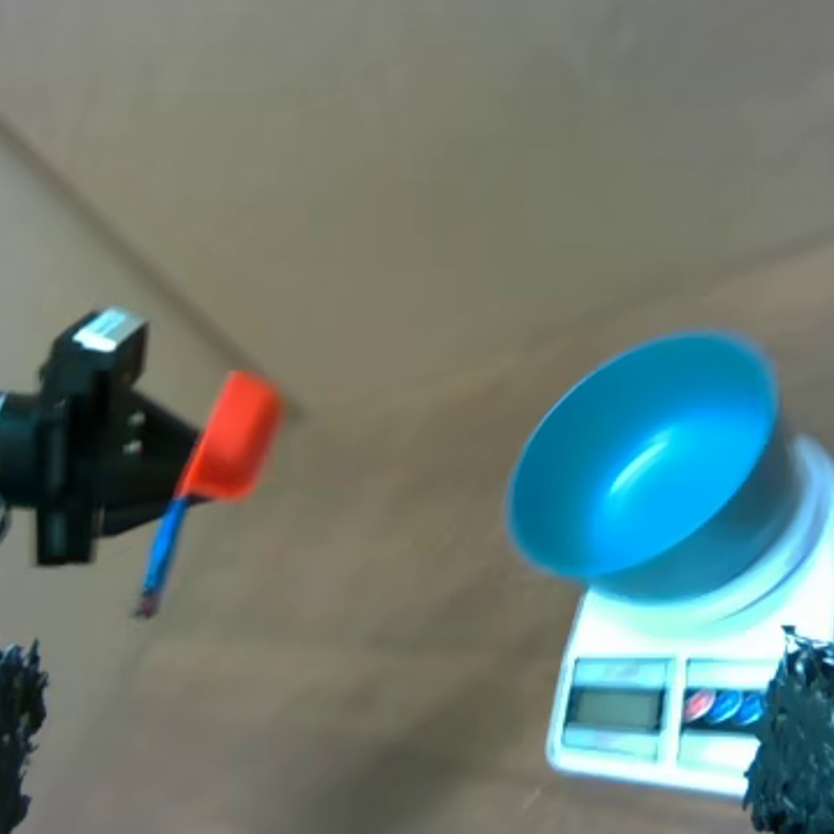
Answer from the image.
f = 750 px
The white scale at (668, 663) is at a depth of 15.9 inches.
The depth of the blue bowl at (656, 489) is 18.4 inches.
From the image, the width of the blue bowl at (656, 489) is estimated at 6.4 inches.
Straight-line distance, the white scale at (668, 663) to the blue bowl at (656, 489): 4.3 inches.
